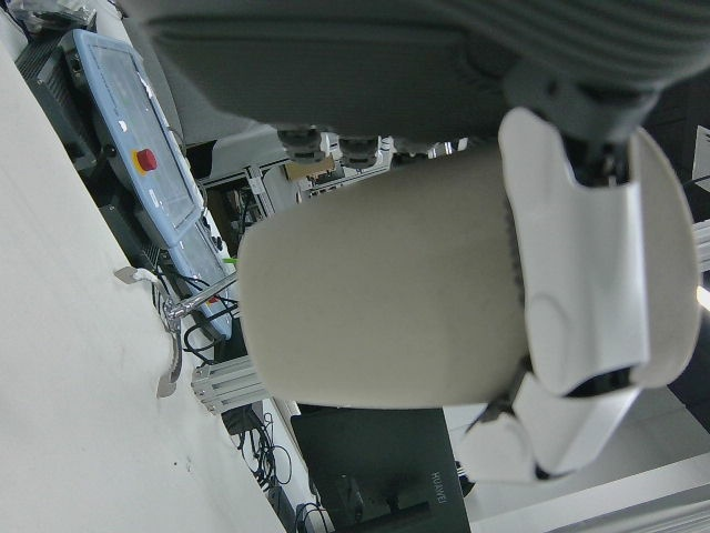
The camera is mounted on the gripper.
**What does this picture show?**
A tilted close-up view from a robot's gripper shows a large beige pad and white mechanical parts over a white table, with blue-lidded cases, cables and a black HUAWEI screen in a cluttered workspace.

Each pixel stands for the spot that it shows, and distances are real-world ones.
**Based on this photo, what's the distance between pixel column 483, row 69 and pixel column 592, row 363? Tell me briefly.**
Roughly 0.050 metres in a straight line.

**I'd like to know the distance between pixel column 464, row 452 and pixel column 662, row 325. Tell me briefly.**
Around 0.051 metres.

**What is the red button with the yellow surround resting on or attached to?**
It is on the light blue lid of a case.

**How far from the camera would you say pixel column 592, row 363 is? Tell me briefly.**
Estimated at 0.079 metres.

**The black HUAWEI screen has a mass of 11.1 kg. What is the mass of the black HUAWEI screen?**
The black HUAWEI screen has a mass of 11.1 kg.

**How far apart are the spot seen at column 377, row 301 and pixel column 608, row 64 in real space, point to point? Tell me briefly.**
approx 0.061 metres

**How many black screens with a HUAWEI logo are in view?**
One

